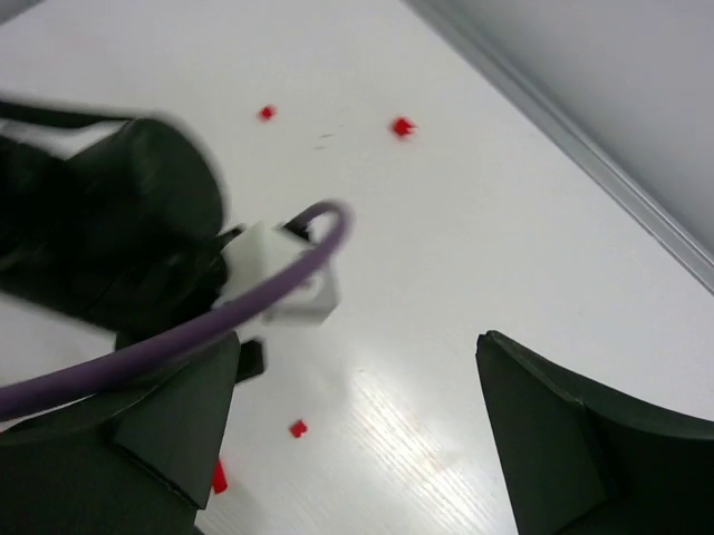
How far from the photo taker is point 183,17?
0.53 meters

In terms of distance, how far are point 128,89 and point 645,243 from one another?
646 mm

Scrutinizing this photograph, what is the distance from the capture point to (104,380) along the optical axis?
0.308 ft

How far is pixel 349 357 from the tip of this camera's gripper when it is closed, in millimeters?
326

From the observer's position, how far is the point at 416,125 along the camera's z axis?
0.54 meters

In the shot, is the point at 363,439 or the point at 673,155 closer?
the point at 363,439

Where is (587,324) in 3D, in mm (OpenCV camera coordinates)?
(259, 61, 508)

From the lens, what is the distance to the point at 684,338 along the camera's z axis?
0.52 m

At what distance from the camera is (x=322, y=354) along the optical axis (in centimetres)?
46.4

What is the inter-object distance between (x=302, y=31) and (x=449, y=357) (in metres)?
0.44

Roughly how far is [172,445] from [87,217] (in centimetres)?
10.6

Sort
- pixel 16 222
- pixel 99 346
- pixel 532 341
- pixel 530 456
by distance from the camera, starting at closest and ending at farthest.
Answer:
pixel 530 456, pixel 16 222, pixel 99 346, pixel 532 341

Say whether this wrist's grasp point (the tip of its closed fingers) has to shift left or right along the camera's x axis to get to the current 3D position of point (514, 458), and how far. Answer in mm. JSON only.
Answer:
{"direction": "right", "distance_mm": 42}

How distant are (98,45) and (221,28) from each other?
143 millimetres

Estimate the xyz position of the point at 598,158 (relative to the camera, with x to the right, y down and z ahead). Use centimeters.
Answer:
(29.8, -14.6, 55.7)

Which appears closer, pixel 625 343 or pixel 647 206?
pixel 625 343

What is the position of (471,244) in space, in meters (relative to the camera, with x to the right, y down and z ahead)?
(0.124, -0.033, 0.513)

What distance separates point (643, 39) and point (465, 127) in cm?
19.8

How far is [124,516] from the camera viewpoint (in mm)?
77

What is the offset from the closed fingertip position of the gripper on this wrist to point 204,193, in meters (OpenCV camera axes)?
(-0.066, -0.056, 0.038)

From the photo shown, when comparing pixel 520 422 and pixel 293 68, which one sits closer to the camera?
pixel 520 422

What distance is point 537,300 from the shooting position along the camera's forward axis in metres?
0.51

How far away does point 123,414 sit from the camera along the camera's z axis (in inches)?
3.07

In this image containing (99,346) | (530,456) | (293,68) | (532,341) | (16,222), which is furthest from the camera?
(293,68)

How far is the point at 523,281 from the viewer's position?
51.0cm

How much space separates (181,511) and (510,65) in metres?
0.62

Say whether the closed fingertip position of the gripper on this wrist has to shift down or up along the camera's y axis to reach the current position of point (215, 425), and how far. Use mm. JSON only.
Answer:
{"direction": "down", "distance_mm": 22}
